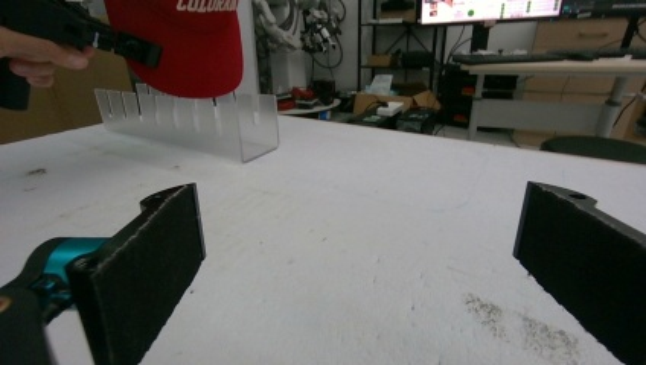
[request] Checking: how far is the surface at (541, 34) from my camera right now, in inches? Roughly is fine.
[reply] 82 inches
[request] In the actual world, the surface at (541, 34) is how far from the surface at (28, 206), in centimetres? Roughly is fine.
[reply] 263 centimetres
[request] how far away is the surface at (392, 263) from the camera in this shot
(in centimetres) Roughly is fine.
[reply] 21 centimetres
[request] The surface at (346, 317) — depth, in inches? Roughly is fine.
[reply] 7 inches
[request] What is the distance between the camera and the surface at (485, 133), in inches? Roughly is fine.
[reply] 99 inches
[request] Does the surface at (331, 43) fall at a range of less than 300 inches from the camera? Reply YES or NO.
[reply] YES
